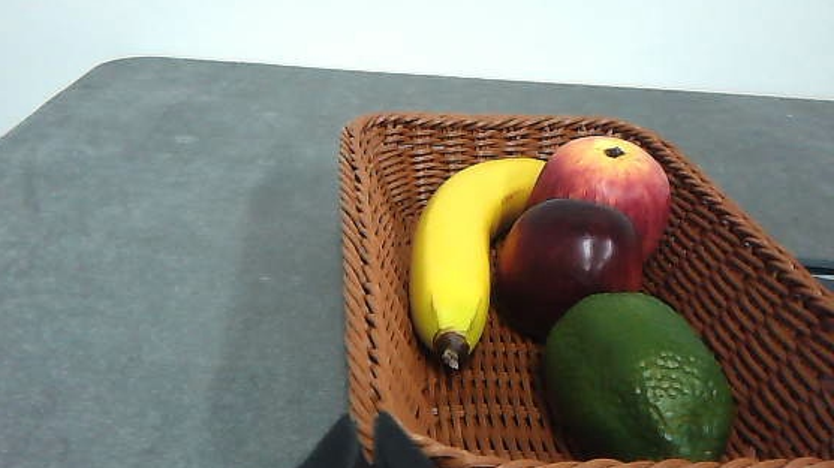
The arm's lateral step to align the jaws with the banana is 4 cm to the right.
Laterally, the red-orange fruit @ (605, 177) lies away from the gripper tips by 12 cm to the right.
Relative to the jaws, the side-to-side position of the dark maroon fruit @ (568, 253) is 9 cm to the right.
The approach depth from the fingertips to the brown wicker basket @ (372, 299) is about 13 cm.
The distance separating the avocado from the fingertips is 15 cm.
